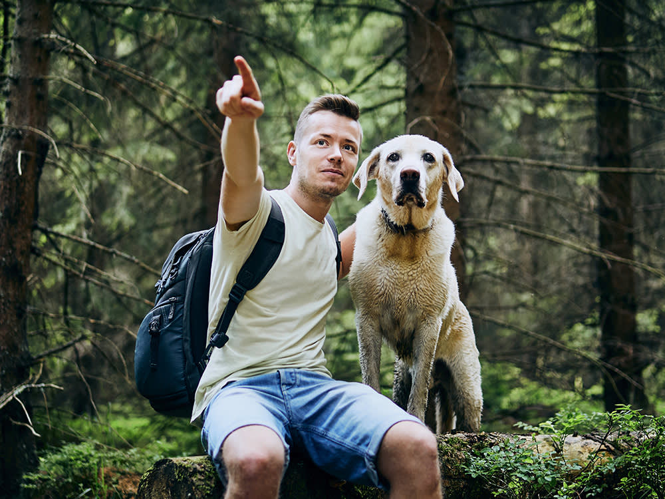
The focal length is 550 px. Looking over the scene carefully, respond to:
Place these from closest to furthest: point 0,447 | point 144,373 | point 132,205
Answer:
point 144,373, point 0,447, point 132,205

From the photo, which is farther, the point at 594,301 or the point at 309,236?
the point at 594,301

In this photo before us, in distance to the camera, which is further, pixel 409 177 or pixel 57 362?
pixel 57 362

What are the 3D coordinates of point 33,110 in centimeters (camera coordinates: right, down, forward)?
(-264, -122, 486)

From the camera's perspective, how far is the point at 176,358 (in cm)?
285

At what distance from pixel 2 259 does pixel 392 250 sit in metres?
3.38

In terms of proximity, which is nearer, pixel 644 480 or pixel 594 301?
pixel 644 480

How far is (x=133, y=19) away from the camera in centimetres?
684

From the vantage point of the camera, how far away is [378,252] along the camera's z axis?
3.73 metres

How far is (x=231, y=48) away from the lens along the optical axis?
9.16 m

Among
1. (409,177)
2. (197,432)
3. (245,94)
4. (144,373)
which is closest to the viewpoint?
(245,94)

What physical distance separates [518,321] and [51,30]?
11319 millimetres

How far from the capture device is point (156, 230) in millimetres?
10625

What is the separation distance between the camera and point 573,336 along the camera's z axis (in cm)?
944

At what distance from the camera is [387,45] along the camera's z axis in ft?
35.0

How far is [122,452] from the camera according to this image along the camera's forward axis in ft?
15.9

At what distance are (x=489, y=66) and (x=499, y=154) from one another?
1620 mm

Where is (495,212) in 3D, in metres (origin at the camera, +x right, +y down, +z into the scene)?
(3.83, -0.87, 12.91)

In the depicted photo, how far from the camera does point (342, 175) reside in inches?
127

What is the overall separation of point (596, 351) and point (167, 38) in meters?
8.58

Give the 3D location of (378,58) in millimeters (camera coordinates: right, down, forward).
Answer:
(558, -2341, 6738)

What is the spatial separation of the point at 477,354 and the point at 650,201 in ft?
24.0

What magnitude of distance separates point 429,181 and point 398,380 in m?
1.49
